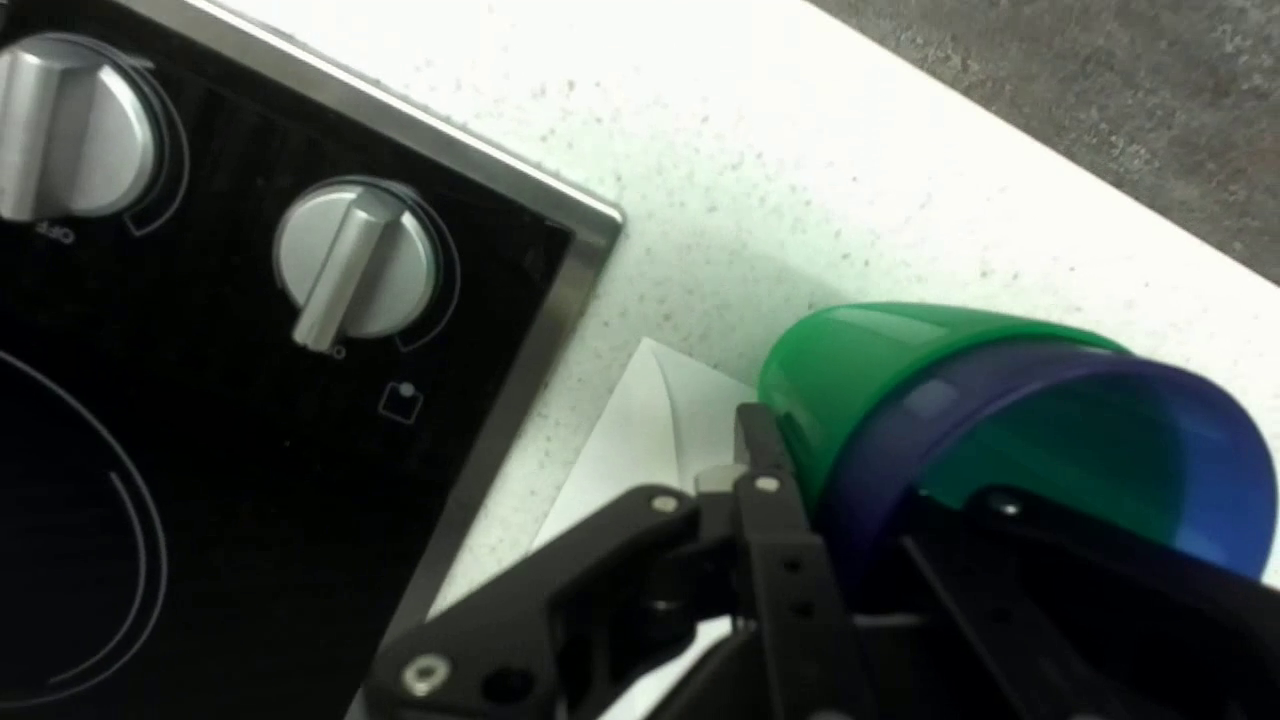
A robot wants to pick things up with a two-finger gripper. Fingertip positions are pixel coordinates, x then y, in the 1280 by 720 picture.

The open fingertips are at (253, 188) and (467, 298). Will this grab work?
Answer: Yes

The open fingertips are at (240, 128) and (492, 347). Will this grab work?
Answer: Yes

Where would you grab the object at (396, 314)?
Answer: [[292, 353], [422, 161]]

